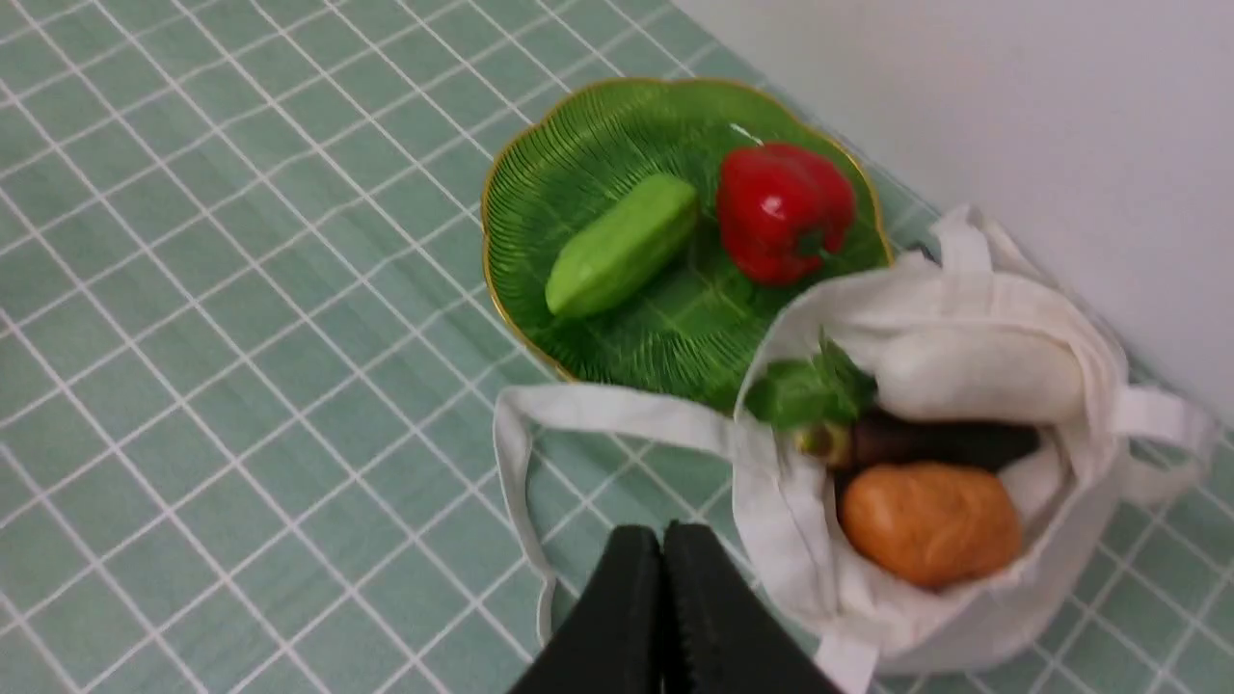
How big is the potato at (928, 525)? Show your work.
Actual size ≈ 8.9 cm
Opposite edges: (846, 532), (1019, 518)
Size in pixels = √((1019 − 846)² + (532 − 518)²) = 174 px
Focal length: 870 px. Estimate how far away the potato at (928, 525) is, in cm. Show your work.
Depth = focal length × actual size / size in pixels = 870 × 8.9 / 174 = 44.5 cm
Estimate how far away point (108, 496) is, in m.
0.44
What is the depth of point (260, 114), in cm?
56.6
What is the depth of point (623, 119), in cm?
57.5
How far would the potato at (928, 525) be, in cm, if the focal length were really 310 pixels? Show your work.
Depth = focal length × actual size / size in pixels = 310 × 8.9 / 174 = 15.9 cm
